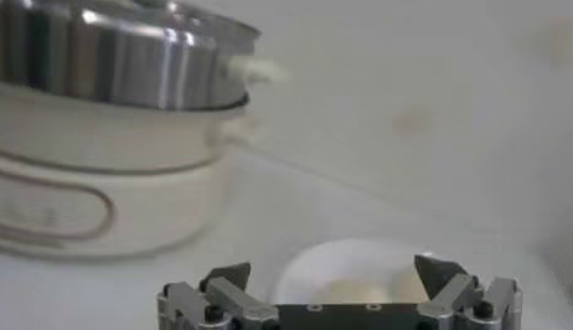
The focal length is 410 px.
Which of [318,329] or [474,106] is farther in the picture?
[474,106]

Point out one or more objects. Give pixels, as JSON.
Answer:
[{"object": "pale bun", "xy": [345, 292]}]

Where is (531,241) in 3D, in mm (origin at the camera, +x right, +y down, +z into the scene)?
(389, 121, 616)

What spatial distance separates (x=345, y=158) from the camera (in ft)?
2.226

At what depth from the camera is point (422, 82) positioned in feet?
2.036

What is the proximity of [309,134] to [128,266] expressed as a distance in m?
0.401

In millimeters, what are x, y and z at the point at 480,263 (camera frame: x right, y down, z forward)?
(311, 158, 629)

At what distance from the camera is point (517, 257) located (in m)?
0.627

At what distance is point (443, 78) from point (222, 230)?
401mm

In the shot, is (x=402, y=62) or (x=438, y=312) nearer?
(x=438, y=312)

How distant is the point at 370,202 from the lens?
68.1 cm

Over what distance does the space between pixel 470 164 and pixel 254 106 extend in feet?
1.202

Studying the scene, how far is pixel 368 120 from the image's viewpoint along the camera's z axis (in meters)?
0.656

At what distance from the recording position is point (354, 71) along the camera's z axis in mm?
649

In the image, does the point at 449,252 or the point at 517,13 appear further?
the point at 449,252

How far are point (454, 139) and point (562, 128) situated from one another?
15.3 cm

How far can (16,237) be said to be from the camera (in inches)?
13.06

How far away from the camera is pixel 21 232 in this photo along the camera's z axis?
0.331m
